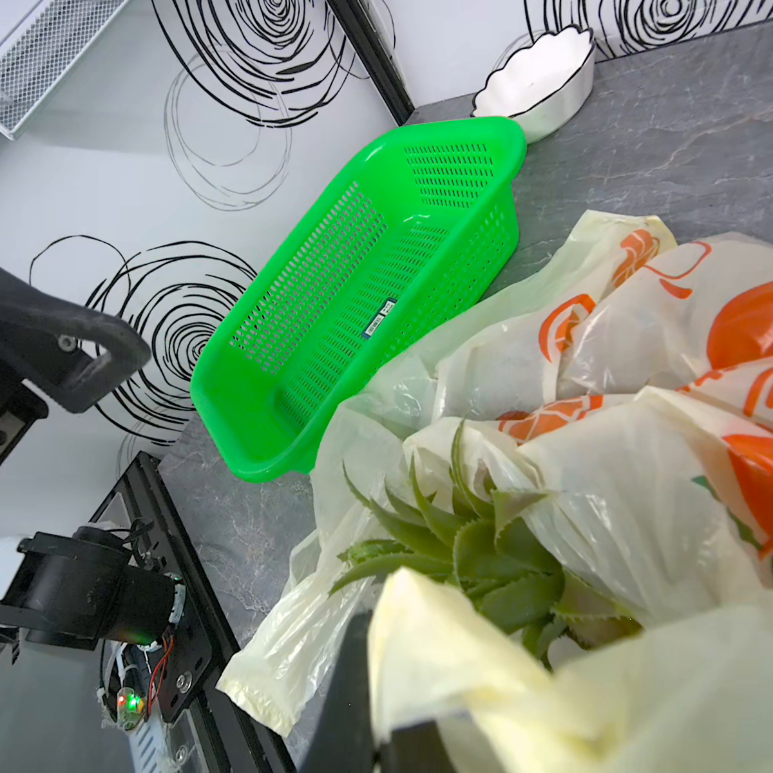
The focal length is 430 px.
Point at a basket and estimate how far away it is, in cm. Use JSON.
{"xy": [402, 243], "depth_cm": 55.5}
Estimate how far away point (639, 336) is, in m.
0.199
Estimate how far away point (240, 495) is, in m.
0.499
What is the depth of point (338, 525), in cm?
22.0
